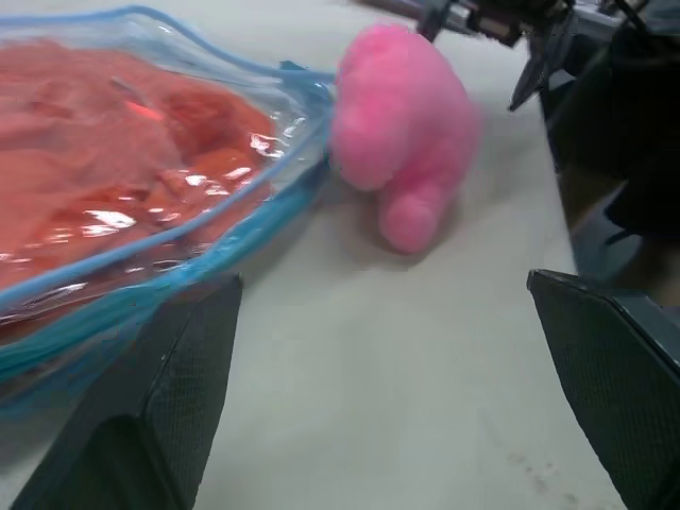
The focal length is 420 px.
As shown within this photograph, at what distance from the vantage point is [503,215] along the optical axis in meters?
0.272

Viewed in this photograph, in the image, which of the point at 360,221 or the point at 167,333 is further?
the point at 360,221

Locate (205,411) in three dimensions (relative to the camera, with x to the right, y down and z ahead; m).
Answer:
(-0.024, 0.028, 0.074)

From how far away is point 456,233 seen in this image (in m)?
0.235

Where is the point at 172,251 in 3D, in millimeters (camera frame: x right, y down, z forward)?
(-59, -2, 148)

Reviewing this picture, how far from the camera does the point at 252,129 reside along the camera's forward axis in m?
0.204

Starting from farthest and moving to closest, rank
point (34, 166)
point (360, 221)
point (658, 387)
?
point (360, 221), point (34, 166), point (658, 387)

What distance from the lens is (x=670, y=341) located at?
6.3cm

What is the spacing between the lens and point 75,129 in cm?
17.1

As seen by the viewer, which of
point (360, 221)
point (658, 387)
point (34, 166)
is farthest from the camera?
point (360, 221)

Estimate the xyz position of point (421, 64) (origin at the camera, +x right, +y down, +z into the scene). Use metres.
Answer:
(0.037, -0.087, 0.188)

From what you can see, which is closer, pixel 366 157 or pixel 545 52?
pixel 366 157

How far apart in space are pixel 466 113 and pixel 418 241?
0.068 meters

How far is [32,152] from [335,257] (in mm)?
128

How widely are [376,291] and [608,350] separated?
124 millimetres

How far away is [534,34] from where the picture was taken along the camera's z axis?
246 mm

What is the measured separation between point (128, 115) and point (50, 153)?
0.130 feet

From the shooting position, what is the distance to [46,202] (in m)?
0.141

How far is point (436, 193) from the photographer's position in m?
0.203

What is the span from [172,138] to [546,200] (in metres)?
0.290

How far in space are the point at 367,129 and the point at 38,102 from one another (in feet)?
0.458

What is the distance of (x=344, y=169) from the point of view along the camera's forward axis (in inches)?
7.16

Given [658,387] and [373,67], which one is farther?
[373,67]
